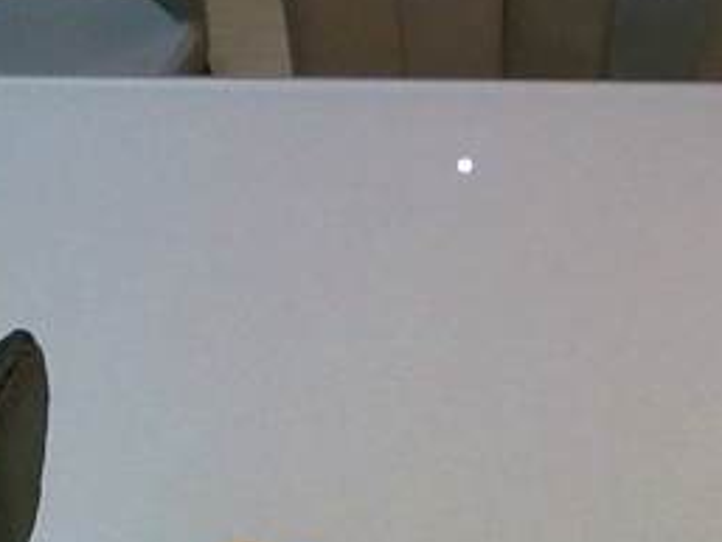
(1) Say the depth of the surface at (x=341, y=459). (Unit: centimetres)
Solution: about 54.9 centimeters
(2) Who's closer to the camera, the surface at (x=251, y=459) or the surface at (x=23, y=313)?
Solution: the surface at (x=251, y=459)
(3) how much behind the surface at (x=206, y=495) is the surface at (x=670, y=200)
(Unit: centimetres)
Solution: about 16.8 centimeters
(4) Range to the surface at (x=434, y=419)? (Unit: centimetres)
Solution: about 57.0 centimeters
(5) How far off is the surface at (x=192, y=315) from whoever took this picture? (Unit: centimetres)
Solution: about 63.9 centimeters
(6) Please give distance of the surface at (x=434, y=419) from the surface at (x=206, y=495). (Unit: centimetres)
Solution: about 11.7 centimeters
(7) In three-dimensional space, how far apart are the surface at (x=192, y=315) and the surface at (x=670, y=200)? (Unit: centimetres)
Solution: about 30.4 centimeters
